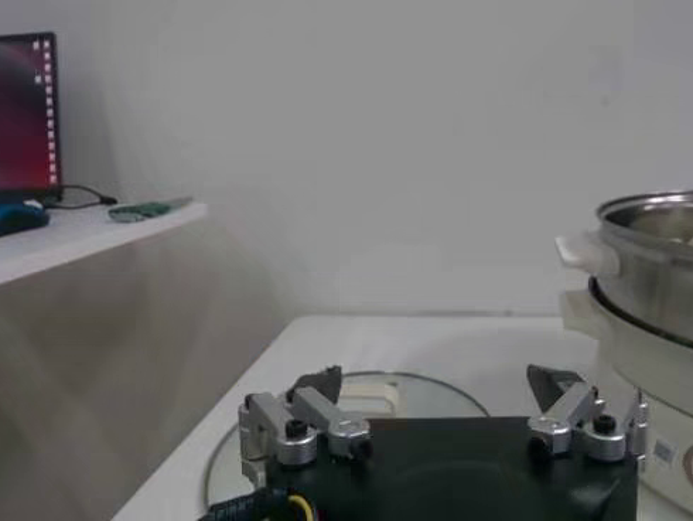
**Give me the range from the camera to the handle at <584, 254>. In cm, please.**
38.5 centimeters.

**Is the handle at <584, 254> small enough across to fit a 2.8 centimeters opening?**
No

